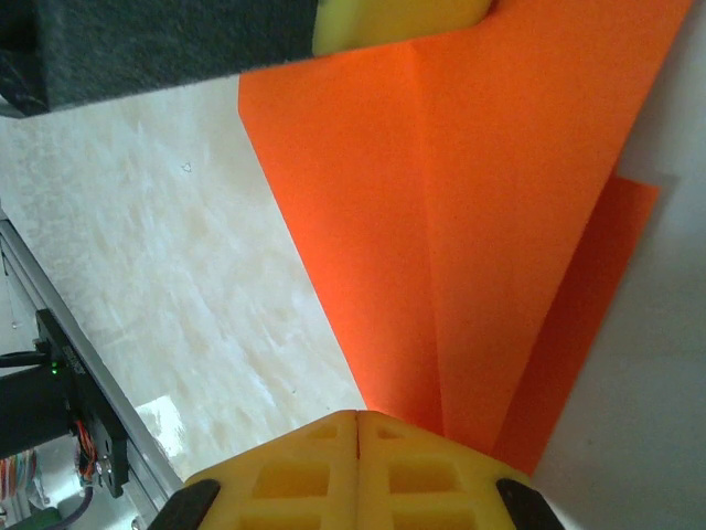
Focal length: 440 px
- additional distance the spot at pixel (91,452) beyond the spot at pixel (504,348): 0.265 meters.
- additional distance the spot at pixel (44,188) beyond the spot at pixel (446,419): 0.235 meters.
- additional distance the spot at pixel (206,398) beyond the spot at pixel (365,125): 0.096 meters.
